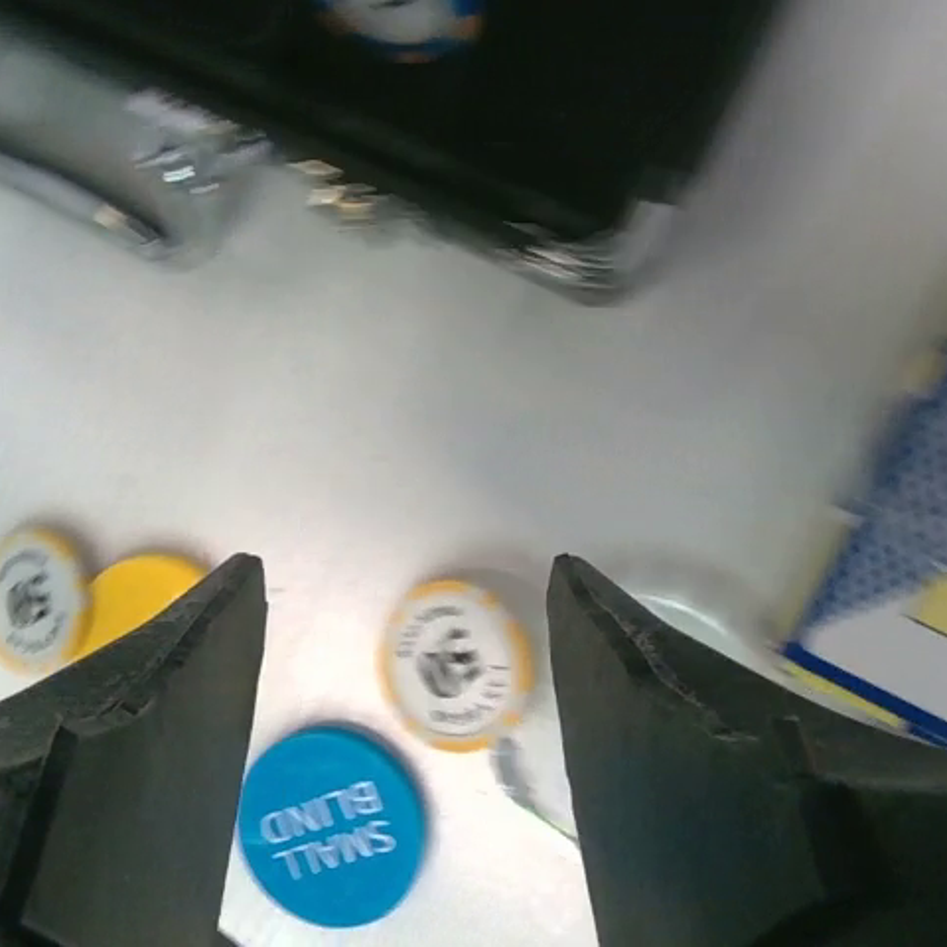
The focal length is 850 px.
With respect to the gripper tips, the lateral displacement of the white-faced poker chip at (452,650) is 1.0 centimetres to the right.
The approach-axis offset between the TCP and the white-faced poker chip at (452,650) is 1.2 centimetres.
